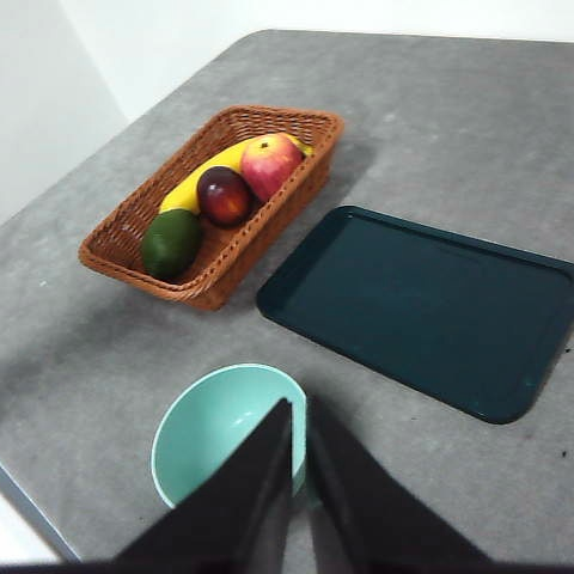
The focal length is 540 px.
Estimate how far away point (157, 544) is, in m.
0.069
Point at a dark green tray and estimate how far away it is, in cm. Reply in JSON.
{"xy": [460, 317], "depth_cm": 46.2}
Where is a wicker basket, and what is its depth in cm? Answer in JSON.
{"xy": [110, 250], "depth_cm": 60.8}
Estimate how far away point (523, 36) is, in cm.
75.3
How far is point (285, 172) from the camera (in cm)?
57.8
